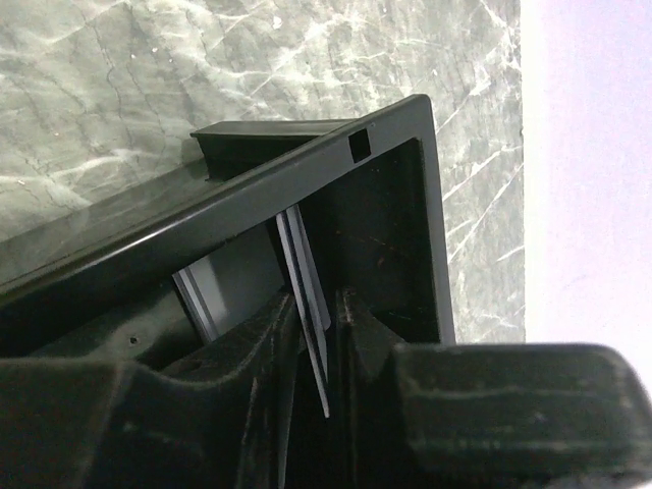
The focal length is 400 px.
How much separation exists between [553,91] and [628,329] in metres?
0.259

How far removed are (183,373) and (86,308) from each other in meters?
0.020

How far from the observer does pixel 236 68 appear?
0.156m

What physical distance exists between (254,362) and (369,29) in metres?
0.183

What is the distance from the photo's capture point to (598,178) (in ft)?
1.189

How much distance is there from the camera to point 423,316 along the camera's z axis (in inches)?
6.02

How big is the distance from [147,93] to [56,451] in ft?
0.429

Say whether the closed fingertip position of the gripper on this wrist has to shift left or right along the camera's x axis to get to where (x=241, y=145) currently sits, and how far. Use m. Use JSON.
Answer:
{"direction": "left", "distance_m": 0.025}

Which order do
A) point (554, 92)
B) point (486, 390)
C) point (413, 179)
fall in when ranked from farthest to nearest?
point (554, 92) → point (413, 179) → point (486, 390)

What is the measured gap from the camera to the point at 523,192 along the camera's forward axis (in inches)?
15.41

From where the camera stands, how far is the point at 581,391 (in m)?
0.032

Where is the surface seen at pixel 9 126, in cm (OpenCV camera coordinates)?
(-9.1, -3.2, 11.1)

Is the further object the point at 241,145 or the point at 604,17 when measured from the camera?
the point at 604,17

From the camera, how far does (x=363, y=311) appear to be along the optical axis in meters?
0.115

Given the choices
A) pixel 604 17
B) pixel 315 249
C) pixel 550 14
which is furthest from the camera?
pixel 550 14

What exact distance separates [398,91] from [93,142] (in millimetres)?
162

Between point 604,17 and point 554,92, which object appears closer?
point 604,17

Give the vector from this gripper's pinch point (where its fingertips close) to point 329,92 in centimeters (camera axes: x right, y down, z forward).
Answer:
(0.1, -8.8, 4.2)

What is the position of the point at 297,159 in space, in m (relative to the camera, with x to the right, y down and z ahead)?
(-0.008, -0.018, 0.086)

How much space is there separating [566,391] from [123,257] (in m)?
0.062

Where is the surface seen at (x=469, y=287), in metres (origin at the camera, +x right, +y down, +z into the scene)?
(0.116, 0.040, 0.344)

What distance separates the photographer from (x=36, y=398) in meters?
0.032

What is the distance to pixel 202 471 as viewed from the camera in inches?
2.17

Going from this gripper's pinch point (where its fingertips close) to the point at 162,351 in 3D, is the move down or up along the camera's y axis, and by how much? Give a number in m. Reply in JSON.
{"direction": "down", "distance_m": 0.025}

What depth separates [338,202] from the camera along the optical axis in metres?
0.152

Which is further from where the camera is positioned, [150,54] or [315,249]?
[315,249]

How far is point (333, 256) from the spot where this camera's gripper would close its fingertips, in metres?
0.026
